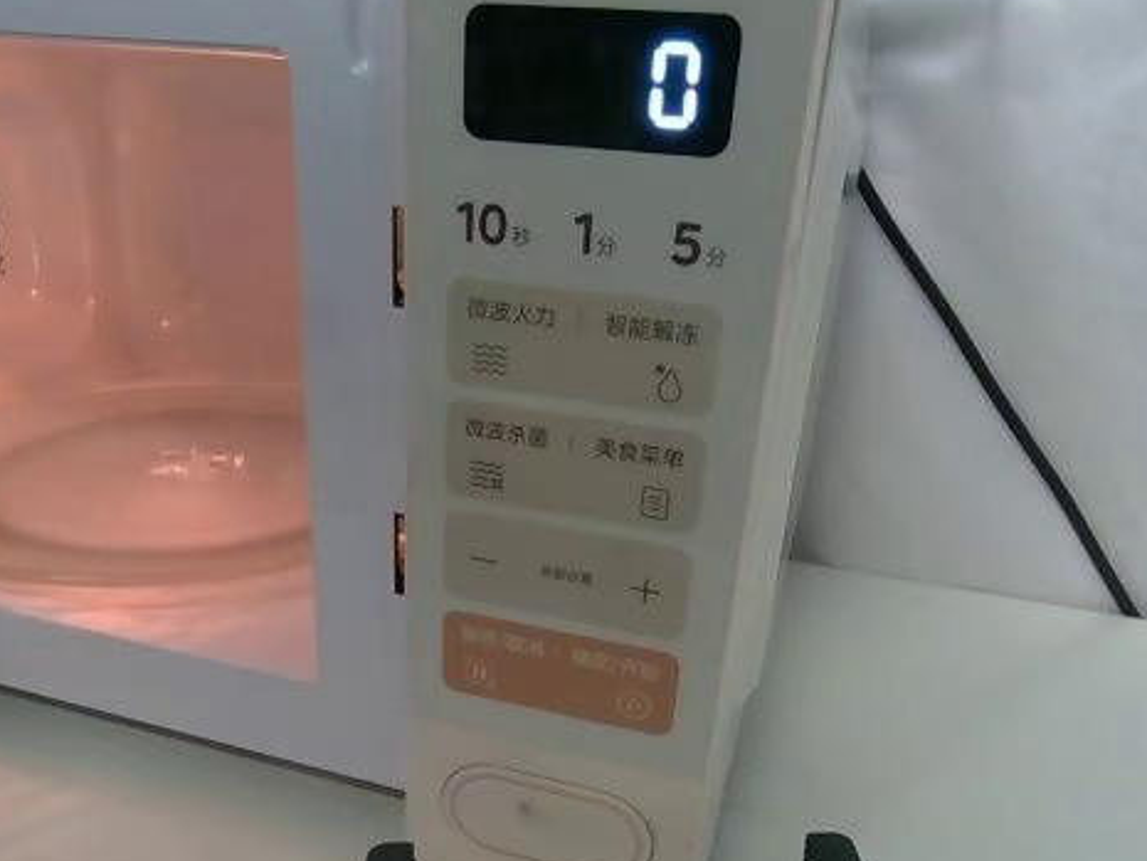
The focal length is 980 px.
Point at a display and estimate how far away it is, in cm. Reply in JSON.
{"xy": [603, 77], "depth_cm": 17.9}
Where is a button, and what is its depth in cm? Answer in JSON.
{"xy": [543, 822], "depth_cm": 25.2}
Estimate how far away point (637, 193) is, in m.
0.185
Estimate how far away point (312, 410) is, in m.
0.226
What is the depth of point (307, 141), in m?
0.201
